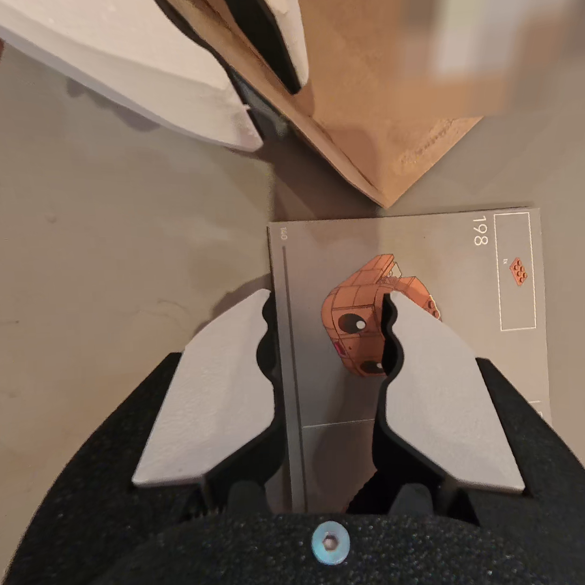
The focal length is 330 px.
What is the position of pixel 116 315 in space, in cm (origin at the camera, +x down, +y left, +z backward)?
(1.1, 7.7, -15.6)

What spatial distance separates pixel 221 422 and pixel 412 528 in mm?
44

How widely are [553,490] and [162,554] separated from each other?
0.068 m

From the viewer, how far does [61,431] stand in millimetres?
155

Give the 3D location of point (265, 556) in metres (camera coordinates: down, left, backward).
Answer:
(0.039, 0.004, -0.046)

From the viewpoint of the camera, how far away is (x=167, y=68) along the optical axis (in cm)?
7.9

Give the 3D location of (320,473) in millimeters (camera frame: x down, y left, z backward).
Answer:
(84, -14, -145)

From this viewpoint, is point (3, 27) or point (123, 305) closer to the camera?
point (3, 27)

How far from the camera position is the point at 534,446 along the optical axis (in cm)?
6.1

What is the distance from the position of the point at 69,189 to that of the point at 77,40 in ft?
0.339

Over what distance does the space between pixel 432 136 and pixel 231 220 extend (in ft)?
0.328

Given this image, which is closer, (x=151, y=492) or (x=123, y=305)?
(x=151, y=492)

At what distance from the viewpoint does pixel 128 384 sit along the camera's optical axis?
155 mm

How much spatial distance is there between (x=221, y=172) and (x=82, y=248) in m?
0.069

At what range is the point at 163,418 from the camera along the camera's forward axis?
0.075 metres

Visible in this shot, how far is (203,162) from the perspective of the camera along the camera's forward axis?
0.157 meters

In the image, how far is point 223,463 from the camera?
64mm

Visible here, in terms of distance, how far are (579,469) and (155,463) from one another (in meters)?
0.084

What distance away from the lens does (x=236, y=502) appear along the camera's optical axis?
0.186 feet

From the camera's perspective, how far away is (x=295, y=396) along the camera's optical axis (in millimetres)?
148
